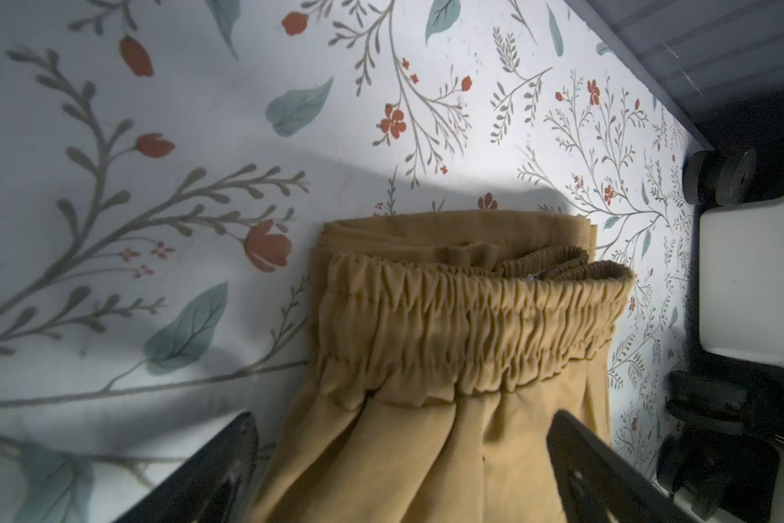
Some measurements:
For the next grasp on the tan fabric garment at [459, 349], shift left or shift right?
right
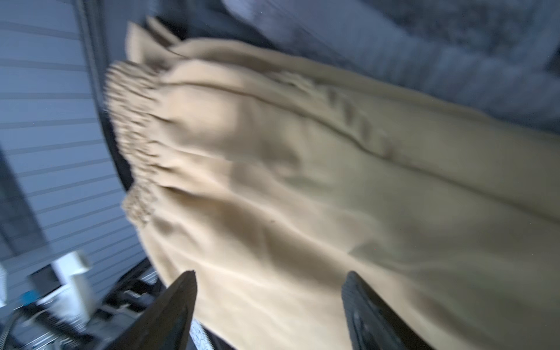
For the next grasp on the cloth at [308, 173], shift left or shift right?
right
